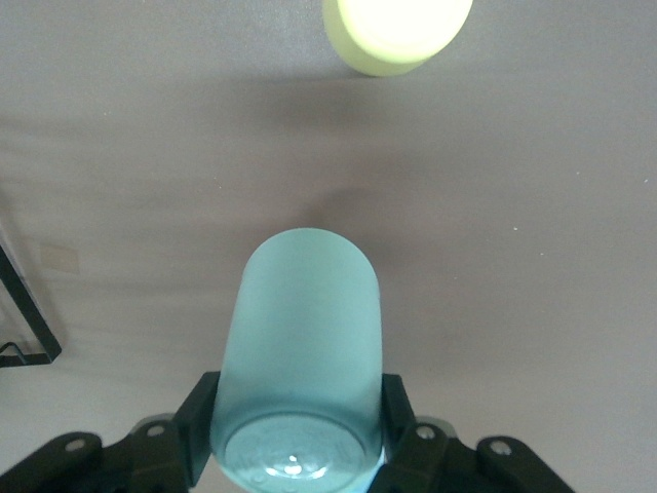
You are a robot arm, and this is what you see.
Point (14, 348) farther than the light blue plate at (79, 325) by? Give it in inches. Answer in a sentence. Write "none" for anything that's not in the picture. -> none
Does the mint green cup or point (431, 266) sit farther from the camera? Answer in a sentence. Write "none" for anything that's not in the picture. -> Of the mint green cup and point (431, 266), the one farther from the camera is point (431, 266).
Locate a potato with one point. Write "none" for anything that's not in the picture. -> none
